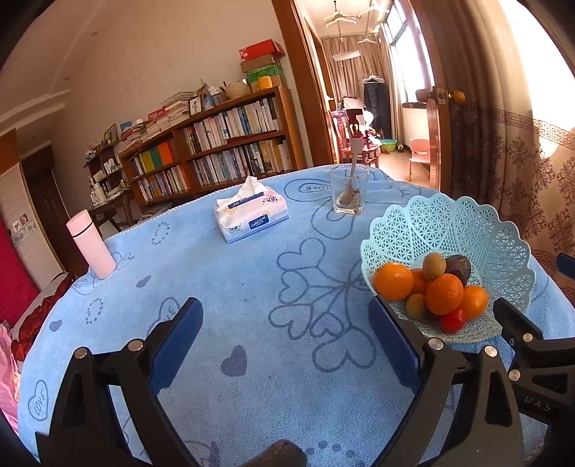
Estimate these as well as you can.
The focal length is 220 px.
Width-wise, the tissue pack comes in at 0.127m.
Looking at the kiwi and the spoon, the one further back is the spoon.
